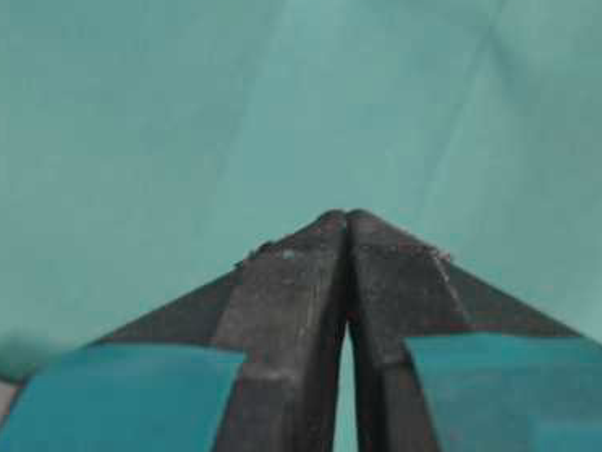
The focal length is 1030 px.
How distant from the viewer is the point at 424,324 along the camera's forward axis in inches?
4.36

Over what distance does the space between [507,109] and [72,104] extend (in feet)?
0.570

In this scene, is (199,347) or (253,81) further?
(253,81)

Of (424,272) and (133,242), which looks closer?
(424,272)

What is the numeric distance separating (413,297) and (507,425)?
4.0 cm

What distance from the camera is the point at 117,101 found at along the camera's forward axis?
393mm

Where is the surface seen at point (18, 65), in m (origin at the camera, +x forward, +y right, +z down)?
(0.384, -0.105, -0.060)

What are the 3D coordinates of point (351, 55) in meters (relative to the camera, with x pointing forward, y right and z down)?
(0.405, 0.020, -0.067)

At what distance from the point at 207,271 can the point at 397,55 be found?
114 mm

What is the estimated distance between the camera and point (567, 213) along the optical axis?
0.433 m

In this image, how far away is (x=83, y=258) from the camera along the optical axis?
400 mm

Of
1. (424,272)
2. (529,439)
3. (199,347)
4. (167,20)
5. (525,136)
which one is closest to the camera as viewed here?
(529,439)

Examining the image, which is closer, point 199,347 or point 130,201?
point 199,347

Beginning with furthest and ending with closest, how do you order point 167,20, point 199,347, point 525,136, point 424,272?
point 525,136 → point 167,20 → point 424,272 → point 199,347

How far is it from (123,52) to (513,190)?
6.61 inches

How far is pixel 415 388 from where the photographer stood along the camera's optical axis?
0.089 meters

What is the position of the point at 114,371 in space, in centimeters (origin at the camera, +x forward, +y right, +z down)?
(8.9, -1.6, 1.3)

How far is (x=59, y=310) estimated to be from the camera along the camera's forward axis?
402 mm

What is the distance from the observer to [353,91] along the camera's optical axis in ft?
1.338

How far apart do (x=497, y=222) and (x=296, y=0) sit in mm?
124

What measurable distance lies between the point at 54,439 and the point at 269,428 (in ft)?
0.055

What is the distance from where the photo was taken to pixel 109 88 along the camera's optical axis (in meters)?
0.391

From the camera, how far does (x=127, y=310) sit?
0.407 meters
